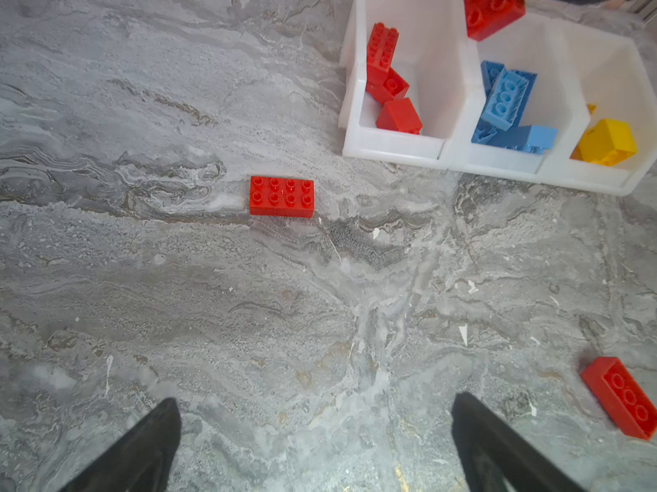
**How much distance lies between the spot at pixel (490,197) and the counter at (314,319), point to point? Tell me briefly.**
Somewhere around 0.259 m.

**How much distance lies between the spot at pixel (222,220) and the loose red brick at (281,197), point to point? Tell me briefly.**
Somewhere around 0.063 m.

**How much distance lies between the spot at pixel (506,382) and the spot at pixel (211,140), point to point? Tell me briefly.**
Somewhere around 0.388 m.

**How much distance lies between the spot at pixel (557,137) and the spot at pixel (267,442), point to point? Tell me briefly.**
Somewhere around 0.409 m.

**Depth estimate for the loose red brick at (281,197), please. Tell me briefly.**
Roughly 0.274 m.

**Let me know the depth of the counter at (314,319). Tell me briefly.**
Approximately 0.263 m.

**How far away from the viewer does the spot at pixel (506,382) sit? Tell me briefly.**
Maybe 0.283 m.

